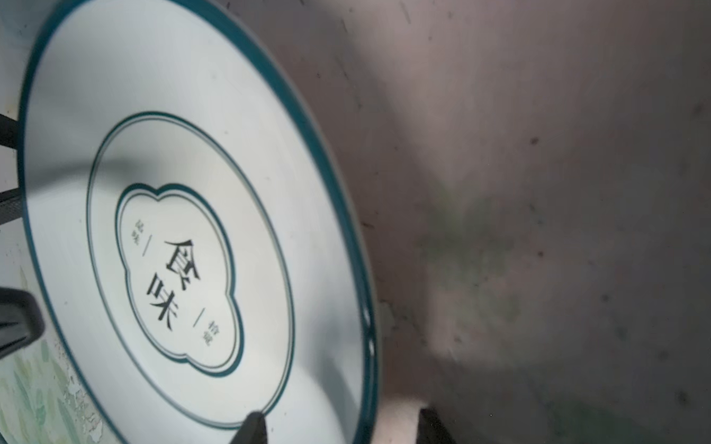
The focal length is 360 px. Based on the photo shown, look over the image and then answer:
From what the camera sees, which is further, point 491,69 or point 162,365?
point 162,365

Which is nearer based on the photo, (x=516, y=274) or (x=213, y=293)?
(x=516, y=274)

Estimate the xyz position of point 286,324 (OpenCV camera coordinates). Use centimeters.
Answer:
(-2.1, 2.9, 10.7)

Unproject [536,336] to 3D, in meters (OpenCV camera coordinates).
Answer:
(0.039, 0.023, 0.081)

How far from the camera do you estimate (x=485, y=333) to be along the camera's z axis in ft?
0.283

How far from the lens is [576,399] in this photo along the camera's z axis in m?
0.079

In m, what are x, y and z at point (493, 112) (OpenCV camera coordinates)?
(0.028, -0.021, 0.077)

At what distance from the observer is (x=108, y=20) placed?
0.364ft

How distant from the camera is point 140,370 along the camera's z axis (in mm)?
158

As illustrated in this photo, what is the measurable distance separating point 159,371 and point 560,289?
157mm

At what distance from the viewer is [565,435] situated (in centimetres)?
8.1

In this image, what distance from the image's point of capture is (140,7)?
0.103m

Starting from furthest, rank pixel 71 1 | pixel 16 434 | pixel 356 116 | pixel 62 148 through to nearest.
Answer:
pixel 16 434
pixel 62 148
pixel 71 1
pixel 356 116

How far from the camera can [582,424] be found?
7.9 centimetres

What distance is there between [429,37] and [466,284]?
53 mm

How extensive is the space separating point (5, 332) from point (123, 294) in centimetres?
5.6

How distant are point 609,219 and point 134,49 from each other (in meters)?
0.136

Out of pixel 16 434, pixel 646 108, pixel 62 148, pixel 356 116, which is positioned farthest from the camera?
pixel 16 434

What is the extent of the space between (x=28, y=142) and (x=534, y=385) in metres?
0.210

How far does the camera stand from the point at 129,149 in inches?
5.03

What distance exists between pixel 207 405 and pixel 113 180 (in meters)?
0.092

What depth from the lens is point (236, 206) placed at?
10.8 centimetres
